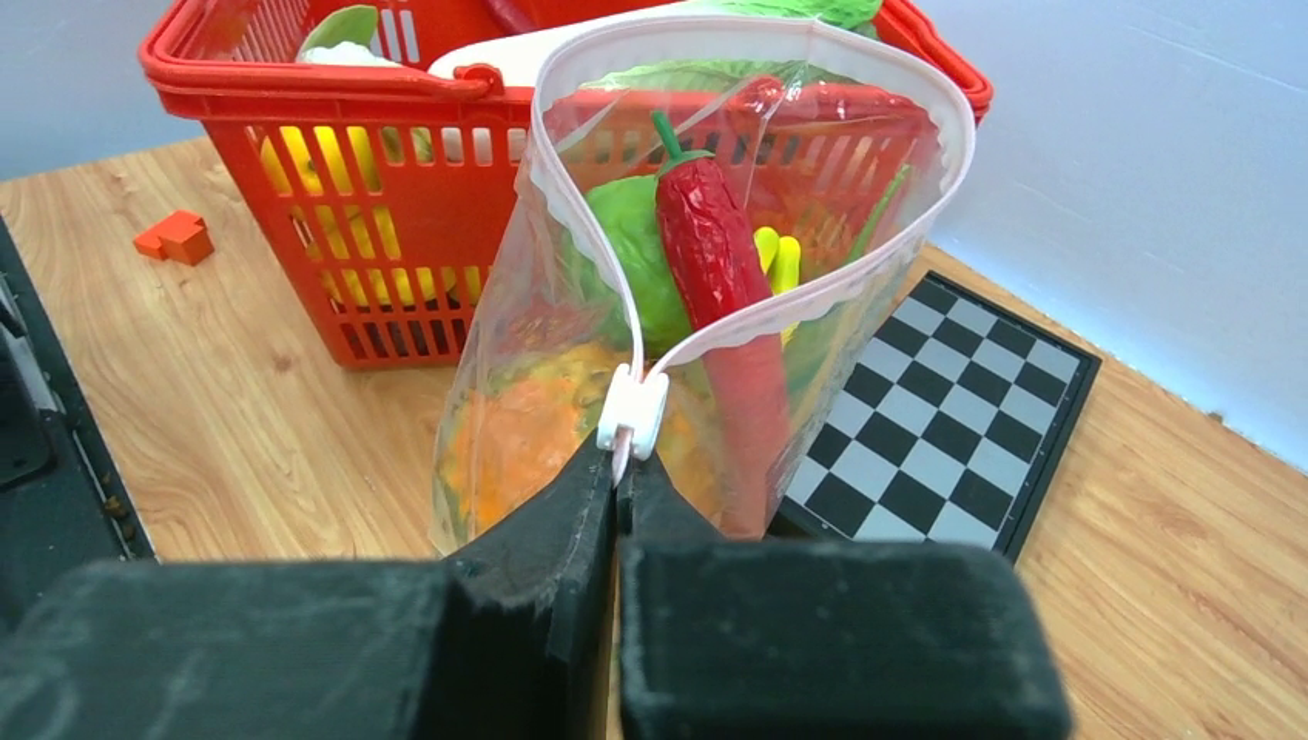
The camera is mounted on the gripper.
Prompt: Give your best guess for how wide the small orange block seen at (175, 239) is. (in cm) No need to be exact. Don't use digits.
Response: five centimetres

